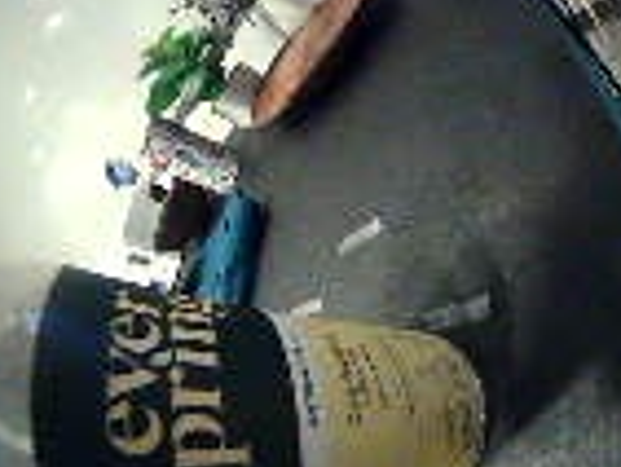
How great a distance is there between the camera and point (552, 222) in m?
0.111

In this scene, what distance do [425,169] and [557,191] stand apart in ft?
0.303

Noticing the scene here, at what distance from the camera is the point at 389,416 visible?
92mm

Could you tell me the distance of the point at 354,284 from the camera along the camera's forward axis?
22.4 cm

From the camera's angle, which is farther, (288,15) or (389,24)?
(288,15)

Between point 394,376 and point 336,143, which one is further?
point 336,143

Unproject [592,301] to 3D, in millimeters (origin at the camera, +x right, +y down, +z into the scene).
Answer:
(99, 25, 87)

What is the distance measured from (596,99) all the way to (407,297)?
14.5 cm

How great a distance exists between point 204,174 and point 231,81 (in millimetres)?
157

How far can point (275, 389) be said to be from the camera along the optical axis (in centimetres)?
8.3

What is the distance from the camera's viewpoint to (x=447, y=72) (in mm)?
213

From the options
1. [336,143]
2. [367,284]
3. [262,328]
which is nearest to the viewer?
[262,328]

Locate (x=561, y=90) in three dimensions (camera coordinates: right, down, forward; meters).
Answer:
(0.116, -0.079, 0.126)

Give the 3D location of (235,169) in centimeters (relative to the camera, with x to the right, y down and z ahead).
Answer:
(-13.7, -11.0, 63.1)

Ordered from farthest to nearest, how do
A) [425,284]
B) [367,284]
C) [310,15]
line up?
[310,15] > [367,284] > [425,284]

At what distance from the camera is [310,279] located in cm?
28.0

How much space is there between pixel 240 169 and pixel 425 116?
1.511 ft

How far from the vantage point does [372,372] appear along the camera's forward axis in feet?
0.328

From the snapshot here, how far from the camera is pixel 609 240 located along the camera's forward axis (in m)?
0.086

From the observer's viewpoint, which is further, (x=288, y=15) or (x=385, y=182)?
(x=288, y=15)

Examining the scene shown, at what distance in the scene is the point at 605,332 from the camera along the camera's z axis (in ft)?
0.259

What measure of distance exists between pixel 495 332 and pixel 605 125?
0.357ft

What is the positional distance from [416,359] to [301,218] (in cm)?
23.0
